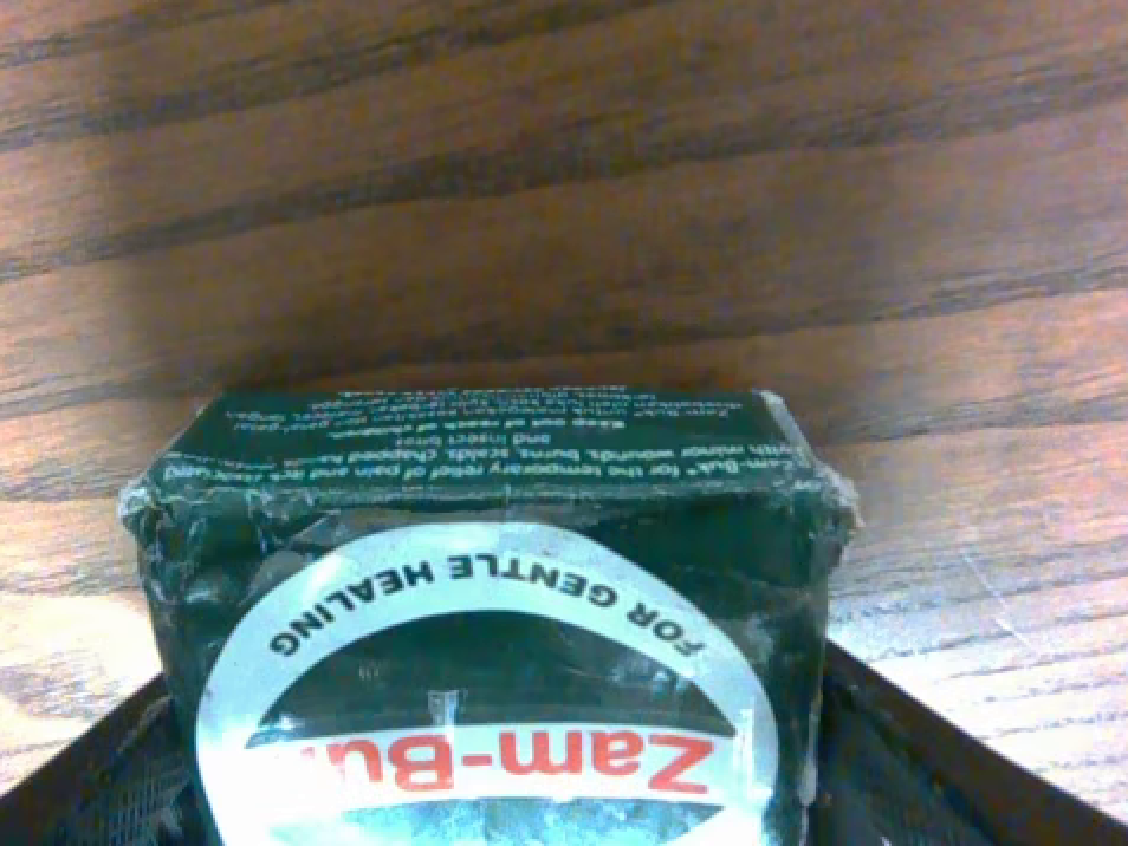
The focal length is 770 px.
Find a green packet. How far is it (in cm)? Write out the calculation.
Pixel: (483, 582)
Edges: (152, 616), (826, 616)
Size in the image = 826 − 152 = 674 px
Actual size ≈ 6.0 cm
Depth = focal length × actual size ÷ size in the image = 770 × 6.0 ÷ 674 = 6.9 cm
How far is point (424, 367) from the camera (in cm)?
8.6
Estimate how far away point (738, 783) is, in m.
0.069
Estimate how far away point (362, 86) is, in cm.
7.6
